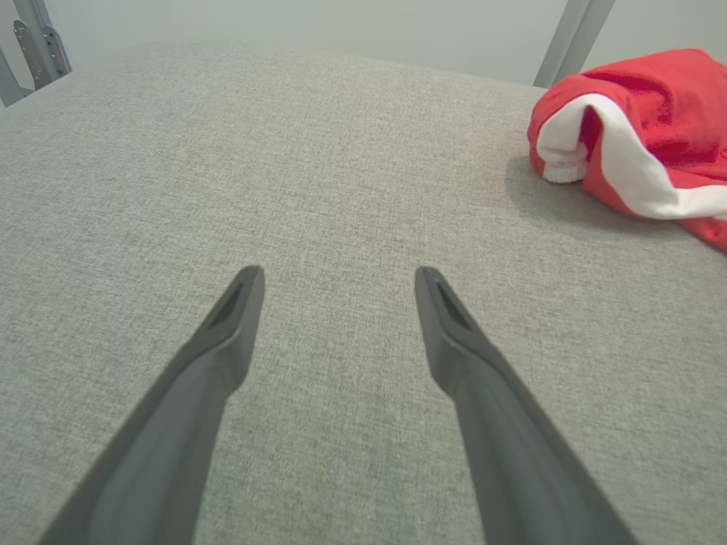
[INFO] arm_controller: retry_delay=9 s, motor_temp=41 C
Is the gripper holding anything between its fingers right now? No, there is nothing between the gripper's fingers.
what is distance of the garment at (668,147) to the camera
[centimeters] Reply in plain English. Along the camera's viewing axis, the garment at (668,147) is 22.0 centimeters out.
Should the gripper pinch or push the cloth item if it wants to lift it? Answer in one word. Pinch
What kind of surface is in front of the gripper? A grey fabric-like surface
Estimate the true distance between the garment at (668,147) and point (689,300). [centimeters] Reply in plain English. The garment at (668,147) and point (689,300) sit about 9.1 centimeters from each other.
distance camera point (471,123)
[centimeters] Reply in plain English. Point (471,123) sits 27.8 centimeters from the camera.
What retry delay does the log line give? The log line gives a retry delay of 9 s.
